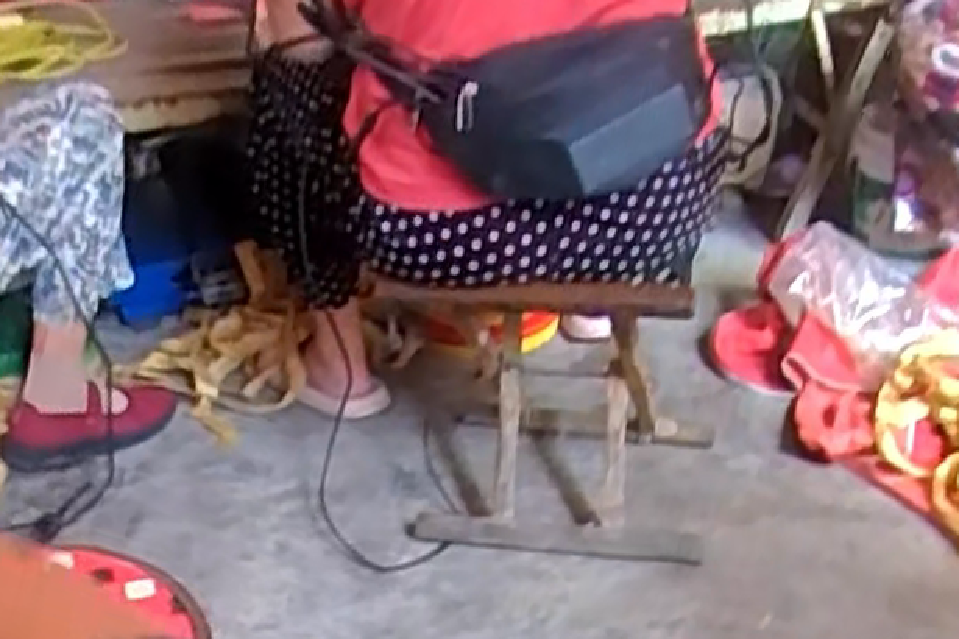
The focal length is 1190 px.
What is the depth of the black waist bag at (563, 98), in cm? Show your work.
Edge pixels: (432, 145), (710, 83)
Actual span ≈ 25.4 cm
Apparent span = √((710 − 432)² + (145 − 83)²) = 285 px
Depth = focal length × actual span ÷ apparent span = 1190 × 25.4 ÷ 285 = 106.1 cm
